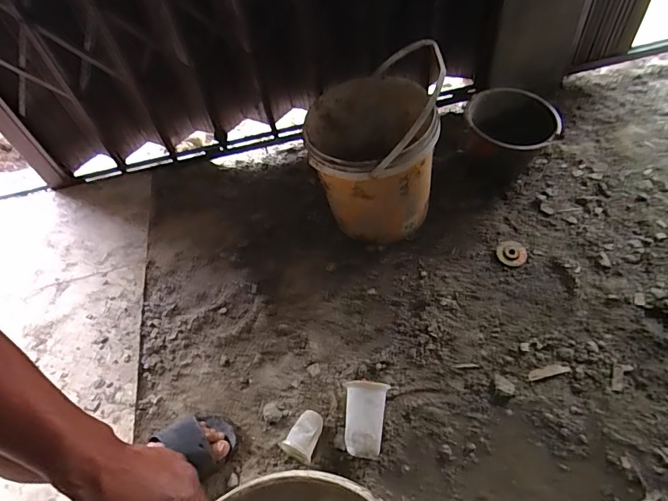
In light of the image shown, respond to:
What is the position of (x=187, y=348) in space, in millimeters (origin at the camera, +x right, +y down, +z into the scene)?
(-340, 226, 990)

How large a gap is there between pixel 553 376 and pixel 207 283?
0.814 metres

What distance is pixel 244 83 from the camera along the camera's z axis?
1.214 meters

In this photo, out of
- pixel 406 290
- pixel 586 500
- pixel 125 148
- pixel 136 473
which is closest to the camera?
pixel 136 473

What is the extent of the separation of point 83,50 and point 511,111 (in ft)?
3.670

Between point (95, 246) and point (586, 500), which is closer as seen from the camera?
point (586, 500)

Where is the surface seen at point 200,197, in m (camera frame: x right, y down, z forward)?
(-0.401, -0.159, 1.288)

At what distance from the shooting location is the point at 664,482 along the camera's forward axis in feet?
2.443

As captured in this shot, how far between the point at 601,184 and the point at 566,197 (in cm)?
12.2

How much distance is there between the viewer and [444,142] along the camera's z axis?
4.383ft

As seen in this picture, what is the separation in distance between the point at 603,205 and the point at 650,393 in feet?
1.699

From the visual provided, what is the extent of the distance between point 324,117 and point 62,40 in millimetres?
650

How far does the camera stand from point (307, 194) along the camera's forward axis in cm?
124.4

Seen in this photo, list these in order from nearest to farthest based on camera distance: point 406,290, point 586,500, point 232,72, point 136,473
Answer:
point 136,473 → point 586,500 → point 406,290 → point 232,72

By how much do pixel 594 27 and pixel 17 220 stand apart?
1970mm

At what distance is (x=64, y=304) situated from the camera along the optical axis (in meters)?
1.081

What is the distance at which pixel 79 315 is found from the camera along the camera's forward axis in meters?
1.061

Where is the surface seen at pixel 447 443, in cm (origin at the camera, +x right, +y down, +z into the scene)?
(21.9, 37.1, 82.3)

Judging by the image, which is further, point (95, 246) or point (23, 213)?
point (23, 213)

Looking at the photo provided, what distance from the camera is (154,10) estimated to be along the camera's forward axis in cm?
99.2

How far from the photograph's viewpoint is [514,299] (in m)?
0.997

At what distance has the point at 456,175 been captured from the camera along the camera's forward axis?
1.225 metres

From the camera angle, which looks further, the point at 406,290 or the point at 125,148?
the point at 125,148
